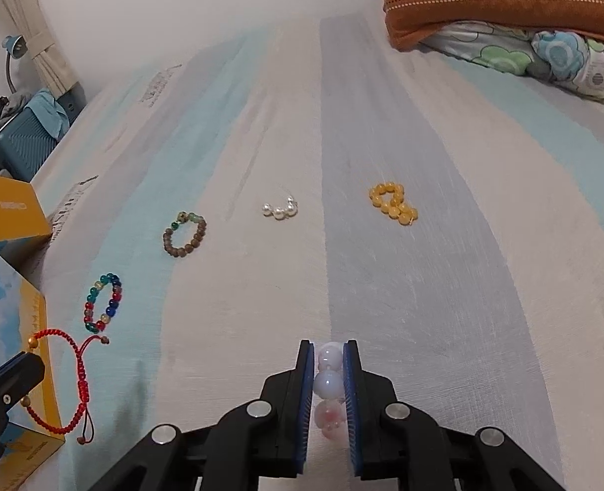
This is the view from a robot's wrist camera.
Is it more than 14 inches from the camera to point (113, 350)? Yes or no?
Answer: No
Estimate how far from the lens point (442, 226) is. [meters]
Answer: Somewhere near 0.255 meters.
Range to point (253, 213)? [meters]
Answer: About 0.318 meters.
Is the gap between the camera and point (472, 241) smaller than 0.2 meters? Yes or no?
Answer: No
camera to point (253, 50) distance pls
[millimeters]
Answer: About 801 millimeters.
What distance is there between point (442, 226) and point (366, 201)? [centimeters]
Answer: That's roughly 7.7 centimeters.
